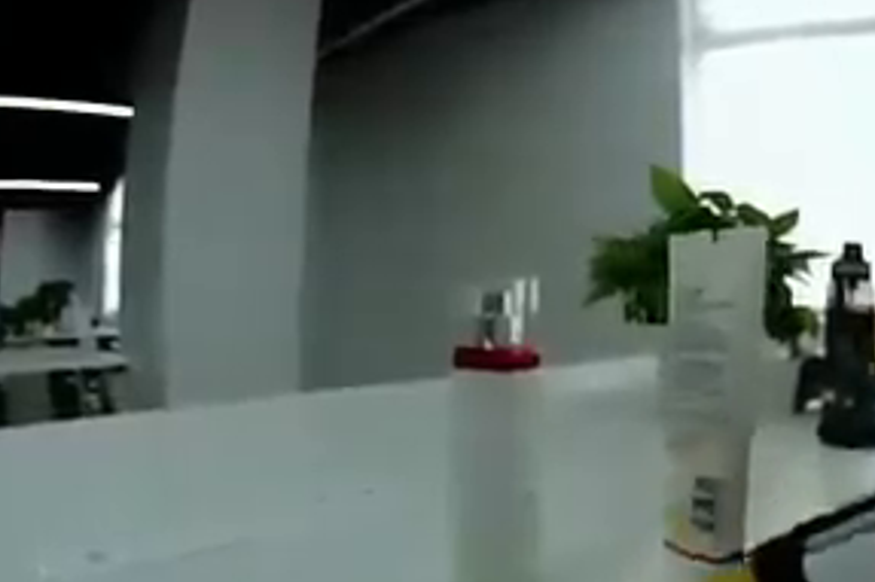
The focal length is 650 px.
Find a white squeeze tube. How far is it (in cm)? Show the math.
Position in the image: (714, 345)
Edge pixels: (663, 410), (754, 417)
Size in the image = √((754 − 663)² + (417 − 410)²) = 91 px
True size ≈ 4.1 cm
Distance from the camera = focal length × true size ÷ size in the image = 650 × 4.1 ÷ 91 = 29.3 cm
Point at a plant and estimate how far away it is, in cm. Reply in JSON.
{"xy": [632, 263], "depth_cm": 100.5}
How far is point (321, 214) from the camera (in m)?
3.77
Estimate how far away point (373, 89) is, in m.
3.45
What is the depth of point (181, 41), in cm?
220.9
